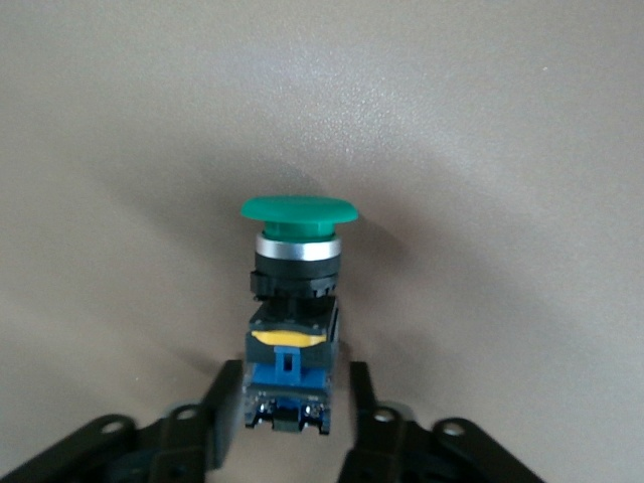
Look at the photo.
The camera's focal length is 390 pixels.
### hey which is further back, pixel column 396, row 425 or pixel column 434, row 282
pixel column 434, row 282

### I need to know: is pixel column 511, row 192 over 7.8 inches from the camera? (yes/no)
no

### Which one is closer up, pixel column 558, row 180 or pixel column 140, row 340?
pixel column 558, row 180

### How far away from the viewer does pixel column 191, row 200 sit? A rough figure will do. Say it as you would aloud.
six inches

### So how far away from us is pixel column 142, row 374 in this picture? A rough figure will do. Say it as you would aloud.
seven inches

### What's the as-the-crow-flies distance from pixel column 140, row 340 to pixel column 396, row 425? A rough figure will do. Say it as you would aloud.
five inches

